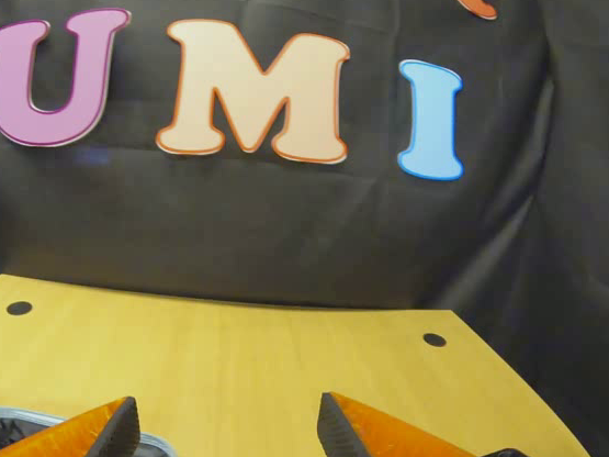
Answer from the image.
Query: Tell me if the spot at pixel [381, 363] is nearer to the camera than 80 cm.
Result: yes
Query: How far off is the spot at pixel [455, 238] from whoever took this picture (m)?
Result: 0.75 m, roughly.
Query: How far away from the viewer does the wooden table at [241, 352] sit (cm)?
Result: It's about 52 cm away.
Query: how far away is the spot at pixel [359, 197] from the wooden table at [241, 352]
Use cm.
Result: approx 39 cm
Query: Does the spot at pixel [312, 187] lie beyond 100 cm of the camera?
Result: no
